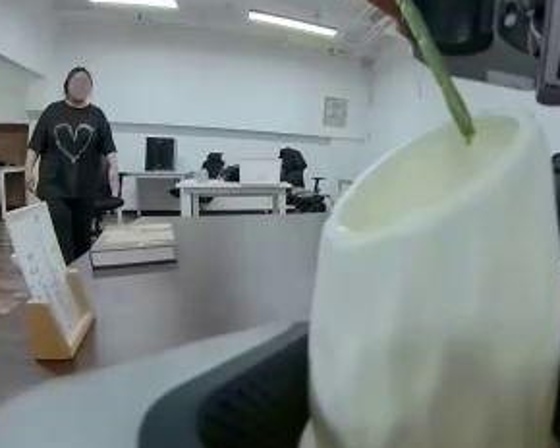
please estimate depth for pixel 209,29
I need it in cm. 445.7 centimetres
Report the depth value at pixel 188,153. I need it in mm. 5004 millimetres
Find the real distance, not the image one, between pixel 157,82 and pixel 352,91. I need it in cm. 331.9 centimetres
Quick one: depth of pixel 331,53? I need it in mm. 4755 millimetres
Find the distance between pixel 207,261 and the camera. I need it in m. 0.626 metres
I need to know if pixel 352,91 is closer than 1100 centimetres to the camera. yes
